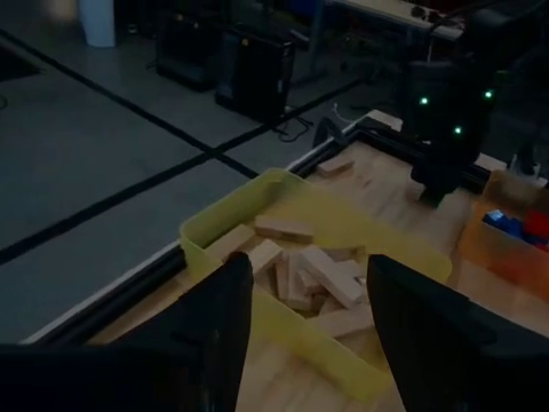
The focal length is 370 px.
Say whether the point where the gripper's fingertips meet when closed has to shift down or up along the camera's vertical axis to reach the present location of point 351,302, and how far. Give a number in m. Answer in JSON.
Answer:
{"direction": "down", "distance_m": 0.075}

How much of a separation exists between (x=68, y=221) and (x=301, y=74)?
2468 mm

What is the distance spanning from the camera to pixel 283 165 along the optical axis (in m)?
2.233

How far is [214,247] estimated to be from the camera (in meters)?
0.440

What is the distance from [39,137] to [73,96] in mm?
549

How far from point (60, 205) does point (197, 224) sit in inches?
61.64

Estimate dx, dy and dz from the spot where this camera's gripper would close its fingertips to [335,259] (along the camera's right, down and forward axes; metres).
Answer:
(0.058, 0.041, 0.311)

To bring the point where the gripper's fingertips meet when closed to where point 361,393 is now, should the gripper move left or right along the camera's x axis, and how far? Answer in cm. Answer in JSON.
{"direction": "right", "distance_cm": 6.7}

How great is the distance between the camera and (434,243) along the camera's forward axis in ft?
1.761

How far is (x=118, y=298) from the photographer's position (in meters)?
0.371

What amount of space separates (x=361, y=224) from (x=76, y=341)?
0.332 meters

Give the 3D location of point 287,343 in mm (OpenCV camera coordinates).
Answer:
(13, 136, 362)

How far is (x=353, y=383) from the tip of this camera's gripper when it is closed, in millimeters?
265

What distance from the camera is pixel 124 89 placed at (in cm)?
268.9

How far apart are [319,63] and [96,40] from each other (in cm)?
208.5

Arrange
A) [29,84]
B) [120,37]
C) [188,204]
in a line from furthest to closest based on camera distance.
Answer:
[120,37]
[29,84]
[188,204]

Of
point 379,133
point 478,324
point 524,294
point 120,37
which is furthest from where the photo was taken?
point 120,37

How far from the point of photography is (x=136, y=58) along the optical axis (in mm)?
3186

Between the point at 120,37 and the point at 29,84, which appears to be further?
the point at 120,37

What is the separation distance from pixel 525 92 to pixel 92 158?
112.84 inches

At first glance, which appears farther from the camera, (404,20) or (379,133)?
(404,20)

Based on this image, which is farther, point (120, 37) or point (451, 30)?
point (120, 37)

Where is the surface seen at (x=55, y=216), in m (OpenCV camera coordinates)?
(-0.962, 0.048, 1.635)

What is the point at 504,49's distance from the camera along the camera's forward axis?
429 millimetres

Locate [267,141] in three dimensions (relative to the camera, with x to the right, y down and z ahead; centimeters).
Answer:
(-4.7, -42.3, 243.7)

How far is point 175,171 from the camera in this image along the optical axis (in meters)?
2.020

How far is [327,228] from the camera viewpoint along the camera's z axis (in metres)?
0.496
